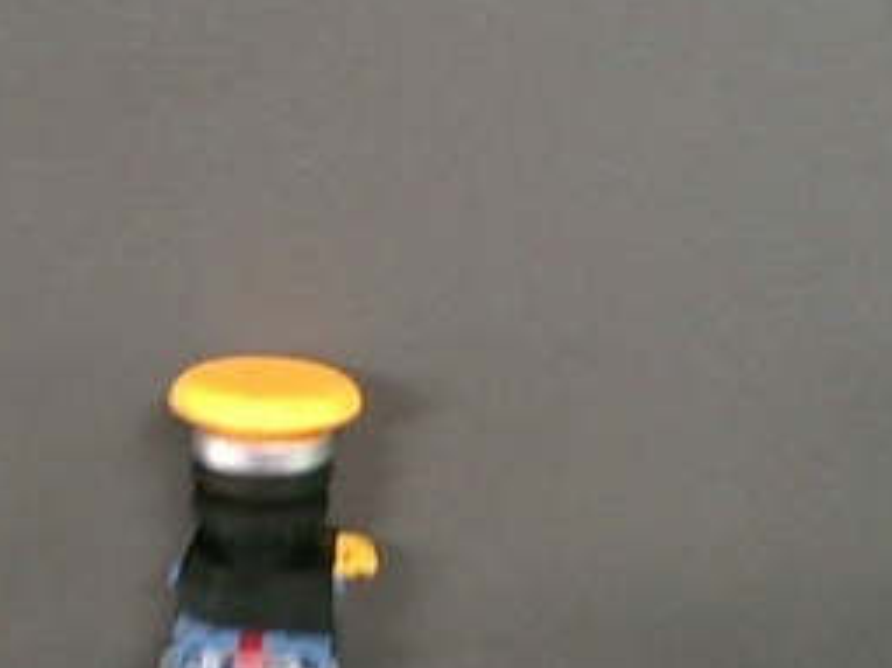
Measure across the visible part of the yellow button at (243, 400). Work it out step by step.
True span ≈ 3.9 cm
Edges: (169, 400), (362, 400)
Span in pixels = 362 − 169 = 193 px
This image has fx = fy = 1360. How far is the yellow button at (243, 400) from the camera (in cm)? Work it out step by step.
Depth = focal length × true span / span in pixels = 1360 × 3.9 / 193 = 27.5 cm
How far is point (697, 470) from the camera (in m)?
0.296
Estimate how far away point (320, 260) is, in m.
0.293
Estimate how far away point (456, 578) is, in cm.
30.3
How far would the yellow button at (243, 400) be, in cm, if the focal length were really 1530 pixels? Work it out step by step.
Depth = focal length × true span / span in pixels = 1530 × 3.9 / 193 = 30.9 cm
